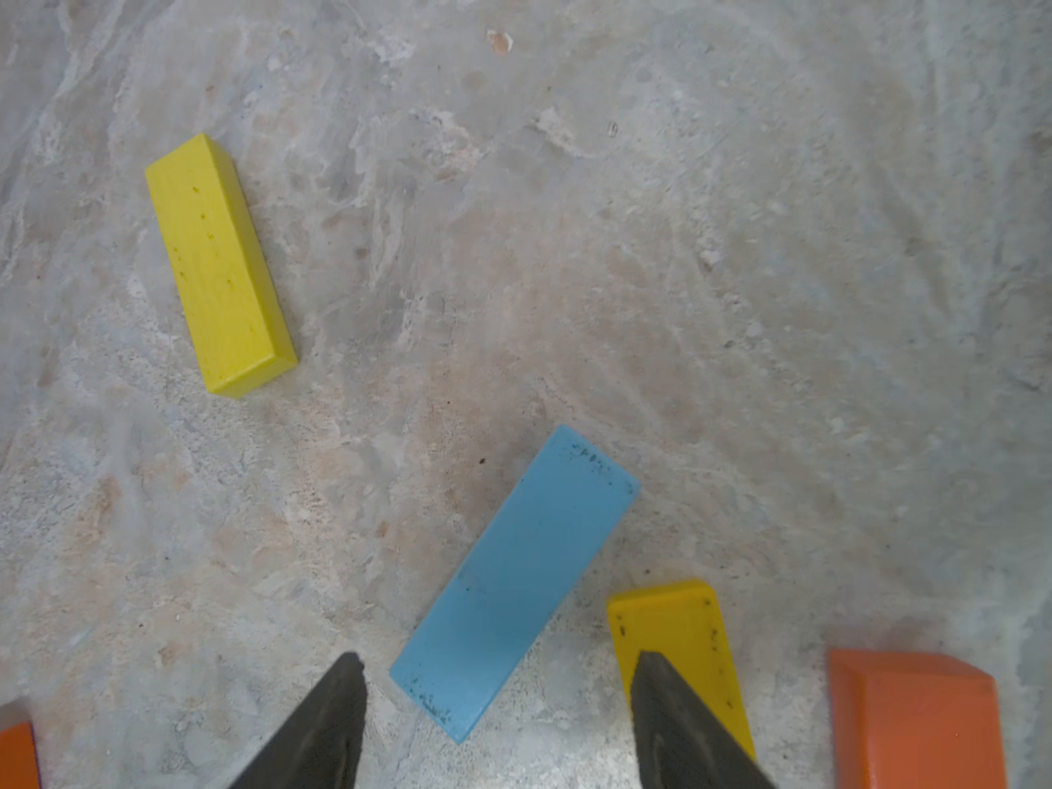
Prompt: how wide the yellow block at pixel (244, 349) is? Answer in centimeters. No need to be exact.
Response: 3 cm

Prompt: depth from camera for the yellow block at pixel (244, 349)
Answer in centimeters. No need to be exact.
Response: 15 cm

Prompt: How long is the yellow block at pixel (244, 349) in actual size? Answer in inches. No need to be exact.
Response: 4 in

